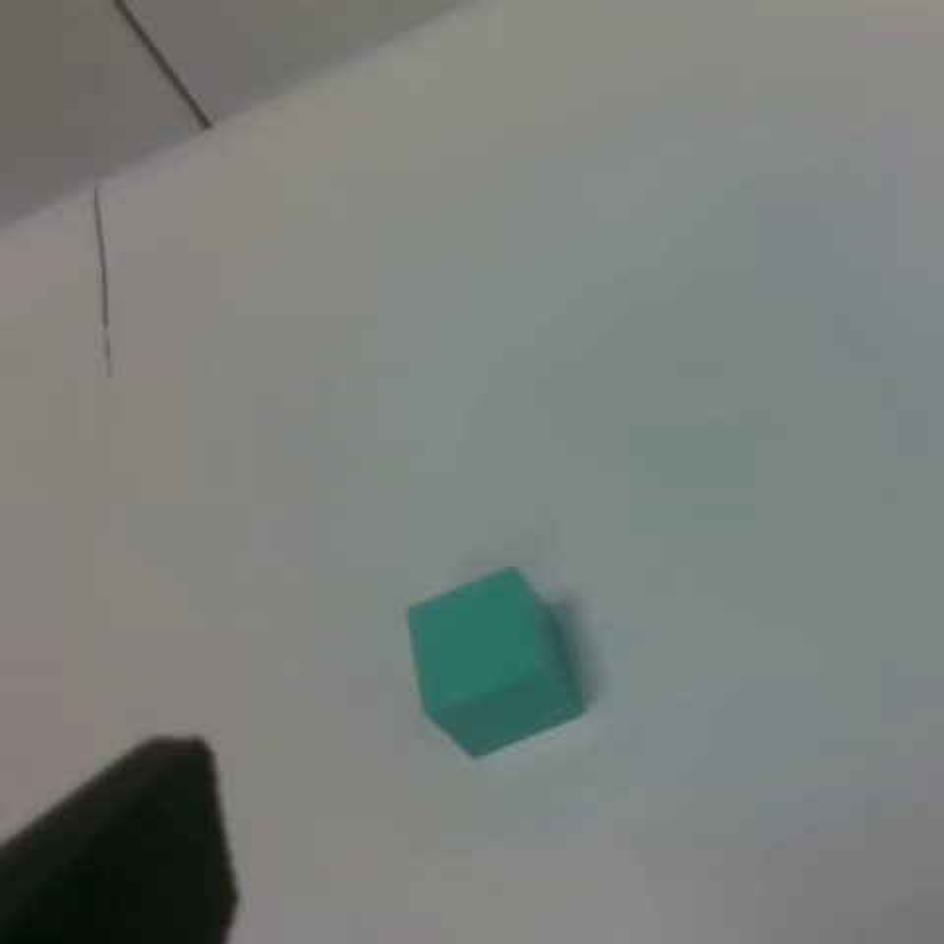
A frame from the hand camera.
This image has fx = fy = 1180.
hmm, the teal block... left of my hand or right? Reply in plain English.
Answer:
Left, that's it.
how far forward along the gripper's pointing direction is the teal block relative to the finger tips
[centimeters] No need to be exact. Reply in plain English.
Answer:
About 23cm.
